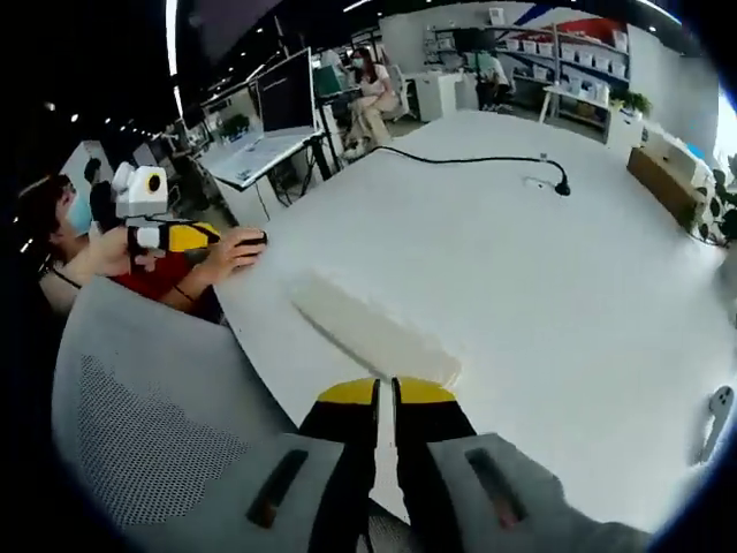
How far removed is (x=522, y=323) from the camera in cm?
25.0

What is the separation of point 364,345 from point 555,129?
1.029 m

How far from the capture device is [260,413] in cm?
23.9

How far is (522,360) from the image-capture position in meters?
0.222

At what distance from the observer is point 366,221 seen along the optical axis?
17.40 inches

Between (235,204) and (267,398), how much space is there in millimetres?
1995

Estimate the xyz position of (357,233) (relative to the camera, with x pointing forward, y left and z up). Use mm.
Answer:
(425, 41, 63)

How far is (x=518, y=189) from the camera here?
16.61 inches

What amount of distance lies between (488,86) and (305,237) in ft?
15.006

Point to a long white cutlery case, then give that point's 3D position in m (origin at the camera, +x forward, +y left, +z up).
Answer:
(375,335), at (0.286, 0.006, -0.081)

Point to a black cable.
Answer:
(494, 159)

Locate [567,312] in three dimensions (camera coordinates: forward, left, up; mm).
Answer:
(239, -236, -56)

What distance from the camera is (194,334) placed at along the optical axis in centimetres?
25.8

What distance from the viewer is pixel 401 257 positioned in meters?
0.362

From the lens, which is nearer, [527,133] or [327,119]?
[527,133]

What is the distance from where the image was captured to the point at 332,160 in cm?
202.9

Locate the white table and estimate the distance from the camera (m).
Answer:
(542, 288), 0.271 m

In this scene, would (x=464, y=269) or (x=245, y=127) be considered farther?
(x=245, y=127)

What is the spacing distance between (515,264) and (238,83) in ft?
16.657

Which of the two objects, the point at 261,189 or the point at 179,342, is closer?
the point at 179,342
